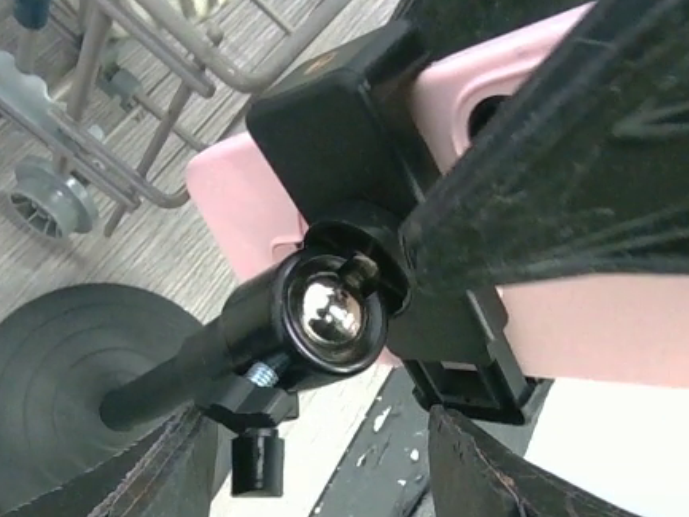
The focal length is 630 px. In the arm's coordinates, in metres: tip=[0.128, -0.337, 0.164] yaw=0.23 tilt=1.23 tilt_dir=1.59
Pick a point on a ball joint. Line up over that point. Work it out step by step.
Ball joint: pixel (334, 315)
Where the gripper would land: (156, 468)
Gap right in the picture: about -0.016 m (measured in the arm's xy plane; from this camera angle, the point appears right of the landing spot)
Gap up in the picture: about 0.013 m
Picture right, in the arm's axes = (cos(yaw), sin(yaw)) = (cos(0.23), sin(0.23)) = (0.974, 0.228)
Picture up, in the arm's axes = (-sin(yaw), cos(yaw)) = (-0.228, 0.974)
Move = gap right * picture right + gap up * picture up = -0.016 * (0.974, 0.228) + 0.013 * (-0.228, 0.974) = (-0.019, 0.009) m
Goal = tip + move = (0.128, -0.337) + (-0.019, 0.009) = (0.109, -0.328) m
Distance to move = sqrt((-0.019)^2 + 0.009^2) = 0.021 m
Lined up to begin with (within 0.02 m)? 0.021 >= 0.02, so no
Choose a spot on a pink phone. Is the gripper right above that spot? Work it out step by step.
Pink phone: pixel (637, 339)
Where the gripper would land: (156, 468)
Gap right in the picture: about 0.027 m
Gap up in the picture: about 0.007 m
Picture right, in the arm's axes = (cos(yaw), sin(yaw)) = (cos(0.23), sin(0.23)) = (0.974, 0.228)
Picture up, in the arm's axes = (-sin(yaw), cos(yaw)) = (-0.228, 0.974)
Move = gap right * picture right + gap up * picture up = 0.027 * (0.974, 0.228) + 0.007 * (-0.228, 0.974) = (0.025, 0.013) m
Goal = tip + move = (0.128, -0.337) + (0.025, 0.013) = (0.153, -0.324) m
Distance to move = sqrt(0.025^2 + 0.013^2) = 0.028 m
Lined up (within 0.02 m)? 0.028 >= 0.02, so no
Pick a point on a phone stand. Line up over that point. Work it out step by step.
Phone stand: pixel (48, 395)
Where the gripper would land: (156, 468)
Gap right in the picture: about -0.047 m
Gap up in the picture: about 0.025 m
Picture right, in the arm's axes = (cos(yaw), sin(yaw)) = (cos(0.23), sin(0.23)) = (0.974, 0.228)
Picture up, in the arm's axes = (-sin(yaw), cos(yaw)) = (-0.228, 0.974)
Move = gap right * picture right + gap up * picture up = -0.047 * (0.974, 0.228) + 0.025 * (-0.228, 0.974) = (-0.051, 0.014) m
Goal = tip + move = (0.128, -0.337) + (-0.051, 0.014) = (0.077, -0.323) m
Distance to move = sqrt((-0.051)^2 + 0.014^2) = 0.053 m
Lined up to begin with (within 0.02 m)? 0.053 >= 0.02, so no
